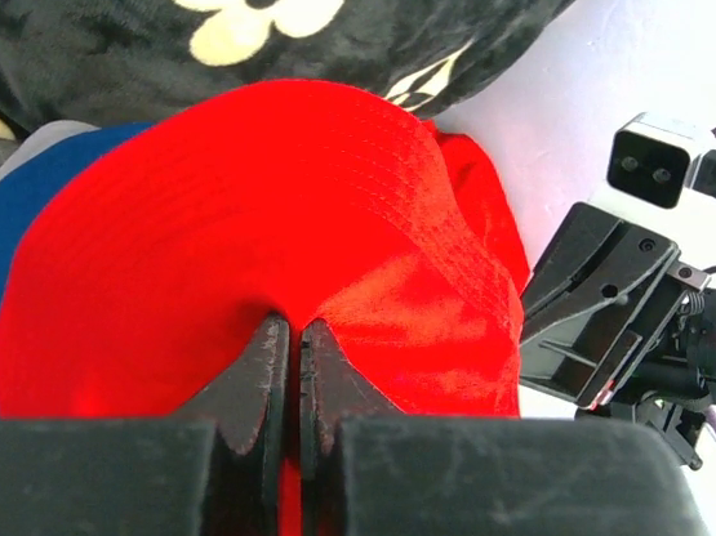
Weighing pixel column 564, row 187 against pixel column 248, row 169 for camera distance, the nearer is pixel column 248, row 169.
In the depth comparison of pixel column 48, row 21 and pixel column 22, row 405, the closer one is pixel column 22, row 405.
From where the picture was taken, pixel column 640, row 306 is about 32cm away.
